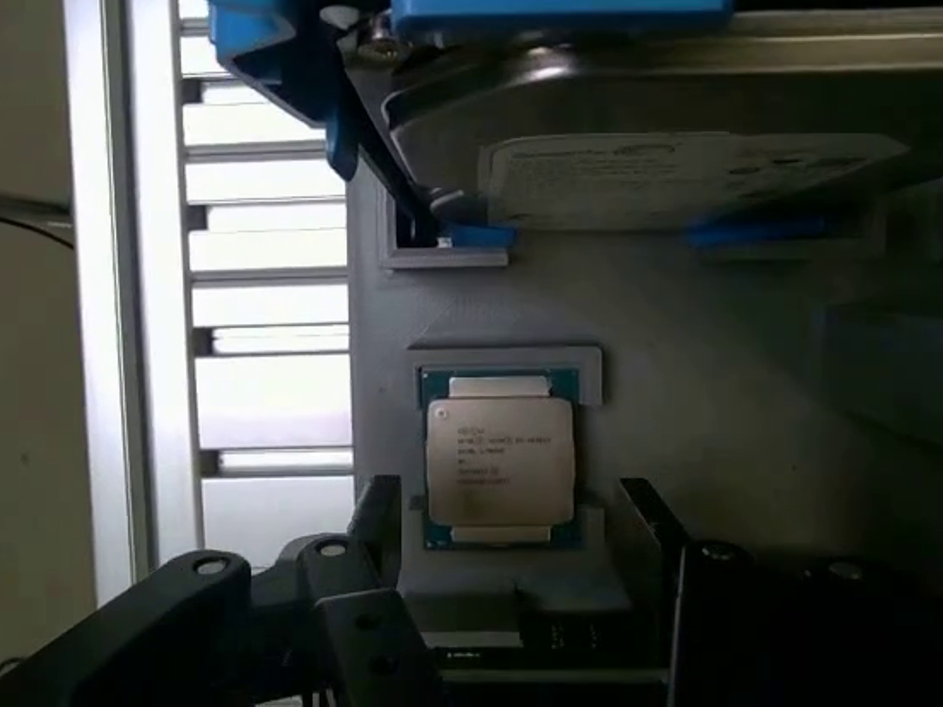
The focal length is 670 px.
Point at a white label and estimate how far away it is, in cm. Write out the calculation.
Location: (552, 181)
Edge pixels: (480, 183), (832, 178)
Span in the image = √((832 − 480)² + (183 − 178)²) = 352 px
Real span ≈ 6.1 cm
Distance from the camera = focal length × real span / span in the image = 670 × 6.1 / 352 = 11.6 cm
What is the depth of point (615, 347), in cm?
20.4
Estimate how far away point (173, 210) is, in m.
0.214
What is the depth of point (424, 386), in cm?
19.6
